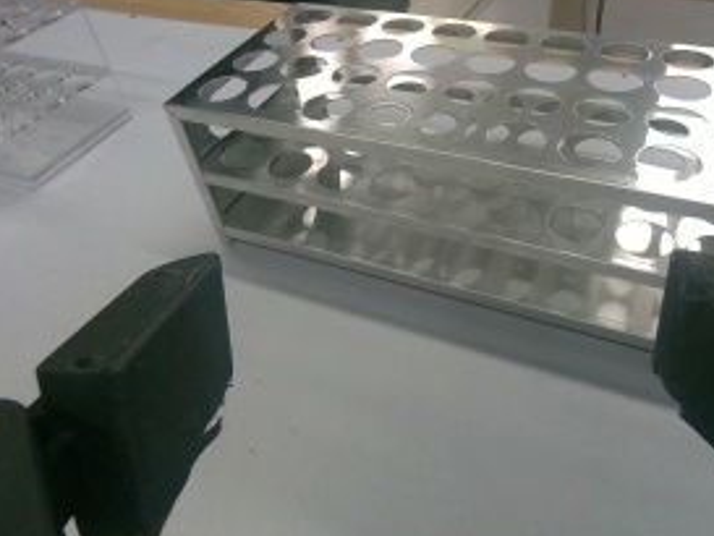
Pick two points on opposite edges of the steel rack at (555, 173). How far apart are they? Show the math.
True span: about 11.5 cm
Opposite edges: (535, 314), (566, 33)
Span in the image = sqrt((566 - 535)^2 + (314 - 33)^2) = 283 px
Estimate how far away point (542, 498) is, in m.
0.178
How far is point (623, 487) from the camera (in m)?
0.179
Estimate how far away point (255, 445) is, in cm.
19.6
